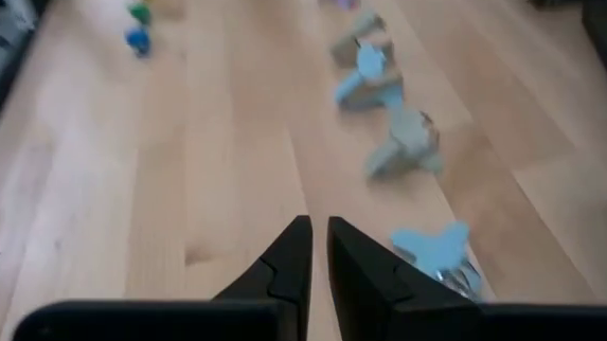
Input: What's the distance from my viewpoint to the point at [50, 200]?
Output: About 0.297 m
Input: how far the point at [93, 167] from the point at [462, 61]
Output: About 0.343 m
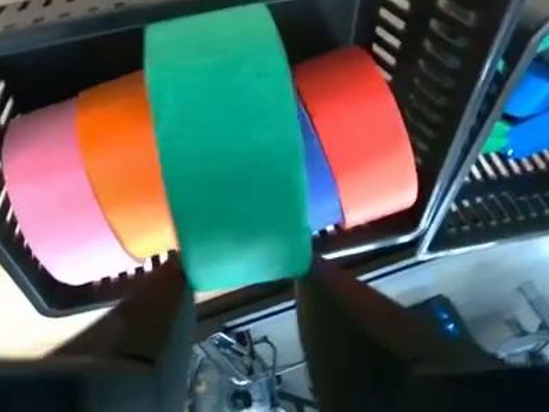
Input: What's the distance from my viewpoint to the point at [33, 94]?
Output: About 0.145 m
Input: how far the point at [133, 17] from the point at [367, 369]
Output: About 0.083 m
